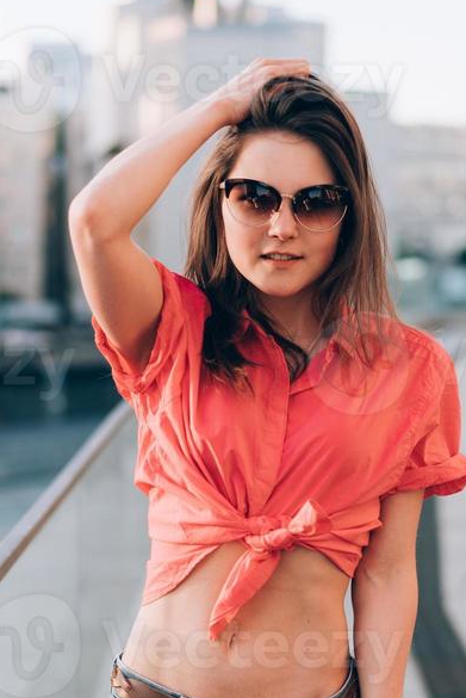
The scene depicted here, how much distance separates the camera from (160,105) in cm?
991

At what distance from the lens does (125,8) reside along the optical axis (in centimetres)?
3222

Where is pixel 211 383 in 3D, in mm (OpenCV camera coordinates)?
(-24, 40, 1511)

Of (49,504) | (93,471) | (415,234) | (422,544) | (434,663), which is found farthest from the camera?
(415,234)

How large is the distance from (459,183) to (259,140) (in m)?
67.1

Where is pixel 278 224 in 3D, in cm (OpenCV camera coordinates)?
(5, -14, 152)

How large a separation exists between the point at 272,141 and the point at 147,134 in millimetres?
144

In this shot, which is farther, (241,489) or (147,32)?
(147,32)

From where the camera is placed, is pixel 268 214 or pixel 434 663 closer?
pixel 268 214

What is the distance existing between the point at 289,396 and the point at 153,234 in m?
7.11

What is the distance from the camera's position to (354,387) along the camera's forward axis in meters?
1.55

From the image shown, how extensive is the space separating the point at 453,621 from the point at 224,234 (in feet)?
13.7

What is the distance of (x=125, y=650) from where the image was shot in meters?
1.56

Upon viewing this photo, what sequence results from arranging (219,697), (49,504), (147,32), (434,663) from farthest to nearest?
1. (147,32)
2. (434,663)
3. (49,504)
4. (219,697)

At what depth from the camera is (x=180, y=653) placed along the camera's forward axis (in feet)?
4.87

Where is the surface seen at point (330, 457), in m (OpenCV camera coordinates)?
(0.11, 0.12, 1.49)

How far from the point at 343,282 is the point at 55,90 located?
359 centimetres

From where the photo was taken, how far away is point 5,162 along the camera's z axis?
6522 centimetres

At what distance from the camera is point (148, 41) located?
31.4ft

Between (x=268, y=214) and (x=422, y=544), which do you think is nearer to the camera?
(x=268, y=214)

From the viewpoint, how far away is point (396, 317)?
1.61 meters

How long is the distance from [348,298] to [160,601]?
427 mm

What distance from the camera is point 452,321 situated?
1119 inches
